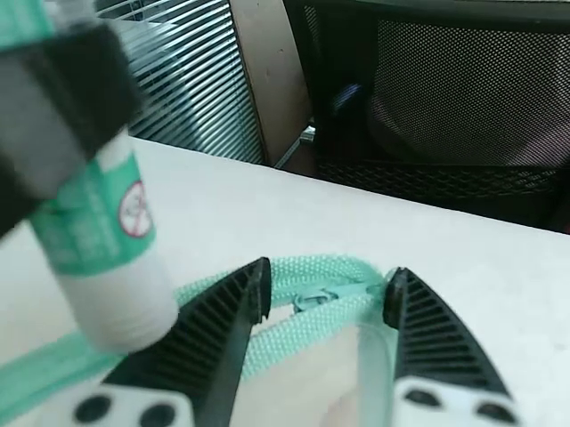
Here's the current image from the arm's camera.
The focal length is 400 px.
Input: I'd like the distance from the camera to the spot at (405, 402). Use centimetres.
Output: 7.7 centimetres
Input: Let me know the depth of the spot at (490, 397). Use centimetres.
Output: 7.9 centimetres
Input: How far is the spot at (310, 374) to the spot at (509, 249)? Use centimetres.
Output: 18.6 centimetres
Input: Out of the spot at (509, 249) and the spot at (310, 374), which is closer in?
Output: the spot at (310, 374)
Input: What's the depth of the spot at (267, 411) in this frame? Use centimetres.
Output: 25.4 centimetres
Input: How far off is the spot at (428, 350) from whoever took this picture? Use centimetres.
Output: 9.2 centimetres
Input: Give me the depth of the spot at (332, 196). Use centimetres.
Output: 36.1 centimetres
